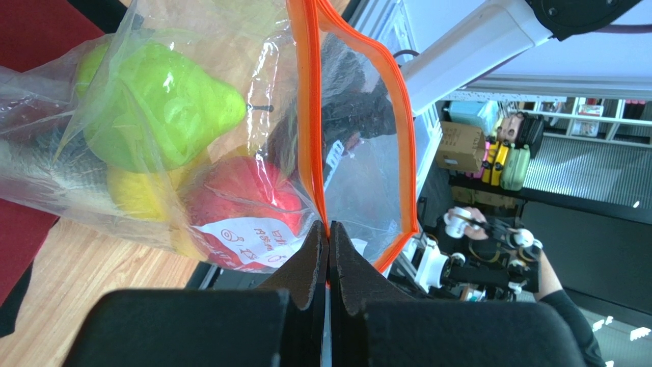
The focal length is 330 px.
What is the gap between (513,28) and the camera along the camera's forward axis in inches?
11.51

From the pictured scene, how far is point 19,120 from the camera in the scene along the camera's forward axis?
0.187 m

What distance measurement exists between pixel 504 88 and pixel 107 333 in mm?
825

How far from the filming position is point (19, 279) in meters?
0.232

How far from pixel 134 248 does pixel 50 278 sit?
69 mm

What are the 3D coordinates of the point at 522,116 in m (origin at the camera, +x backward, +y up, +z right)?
(-3.592, 0.768, 2.098)

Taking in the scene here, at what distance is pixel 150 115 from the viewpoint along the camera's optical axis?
17.1 cm

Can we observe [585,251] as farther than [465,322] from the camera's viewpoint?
Yes

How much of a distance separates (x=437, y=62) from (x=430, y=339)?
378 mm

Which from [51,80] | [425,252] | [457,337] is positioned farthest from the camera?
[425,252]

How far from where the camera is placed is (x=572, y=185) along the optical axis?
136.55 inches

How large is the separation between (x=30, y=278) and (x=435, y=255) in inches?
39.79

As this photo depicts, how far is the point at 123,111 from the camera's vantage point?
17.2 centimetres

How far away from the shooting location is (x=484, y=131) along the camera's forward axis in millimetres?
3294

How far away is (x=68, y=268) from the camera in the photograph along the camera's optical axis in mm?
290

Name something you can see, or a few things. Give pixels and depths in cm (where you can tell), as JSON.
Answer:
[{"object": "green pear", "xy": [164, 103], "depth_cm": 17.1}, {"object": "orange zipper", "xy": [310, 115], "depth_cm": 11.1}, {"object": "red round fruit", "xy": [241, 199]}]

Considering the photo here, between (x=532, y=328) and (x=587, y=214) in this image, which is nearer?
(x=532, y=328)

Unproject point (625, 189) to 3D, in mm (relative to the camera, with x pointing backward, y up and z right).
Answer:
(-3288, -31, 2968)
